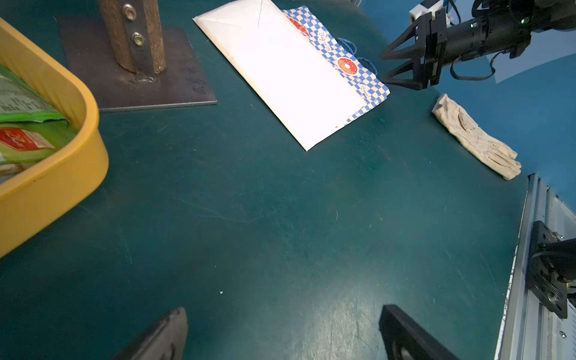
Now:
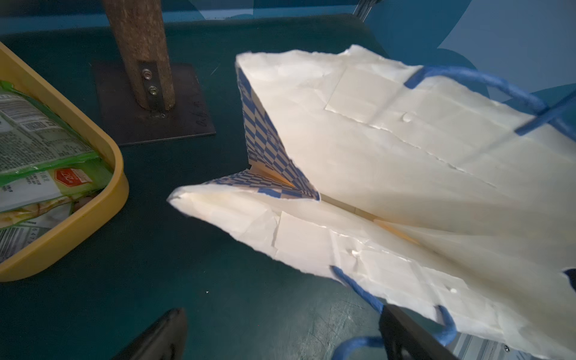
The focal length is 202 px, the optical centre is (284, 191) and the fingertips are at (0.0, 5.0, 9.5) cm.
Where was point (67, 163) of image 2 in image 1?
[16, 120]
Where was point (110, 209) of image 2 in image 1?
[82, 183]
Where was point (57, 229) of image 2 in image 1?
out of view
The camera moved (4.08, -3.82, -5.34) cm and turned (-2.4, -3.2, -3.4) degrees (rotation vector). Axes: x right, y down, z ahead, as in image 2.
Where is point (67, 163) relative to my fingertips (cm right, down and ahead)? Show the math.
Same point in image 1: (16, 120)
Lens distortion: small
Without the rotation = (16, 120) rotated by (2.4, 3.2, 3.4) degrees = (46, 101)
Disparity in y = 101 - 163 = -62 px
Pixels from centre = 101 - 191 = -90 px
Depth = (focal length * move down - pixels from centre * move ahead) / disparity = (202 * (-3.82) - (-90) * (-5.34)) / (-62) = (-771.64 - 480.6) / (-62) = -1252.24 / (-62) = 20.2 cm
Right of the camera = (x - centre x) * depth / focal length = (67 - 284) * 20.2 / 202 = -21.7 cm
Down from the camera = (y - centre y) * depth / focal length = (163 - 191) * 20.2 / 202 = -2.8 cm
From the fingertips = (right, down, depth) - fingertips = (-21.7, -2.8, 20.2) - (0.0, 5.0, 9.5) = (-21.7, -7.8, 10.7) cm
Would closing now pinch that exact spot? no
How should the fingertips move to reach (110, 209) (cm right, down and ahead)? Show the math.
Same point in image 1: (82, 183)
Lens distortion: small
Without the rotation = (82, 183) rotated by (2.4, 3.2, 3.4) degrees = (104, 164)
Disparity in y = 164 - 209 = -45 px
Pixels from centre = 164 - 191 = -27 px
Depth = (focal length * move down - pixels from centre * move ahead) / disparity = (202 * (-3.82) - (-27) * (-5.34)) / (-45) = (-771.64 - 144.18) / (-45) = -915.82 / (-45) = 20.4 cm
Right of the camera = (x - centre x) * depth / focal length = (110 - 284) * 20.4 / 202 = -17.6 cm
Down from the camera = (y - centre y) * depth / focal length = (209 - 191) * 20.4 / 202 = 1.8 cm
From the fingertips = (right, down, depth) - fingertips = (-17.6, 1.8, 20.4) - (0.0, 5.0, 9.5) = (-17.6, -3.2, 10.9) cm
Would closing now pinch that exact spot? no
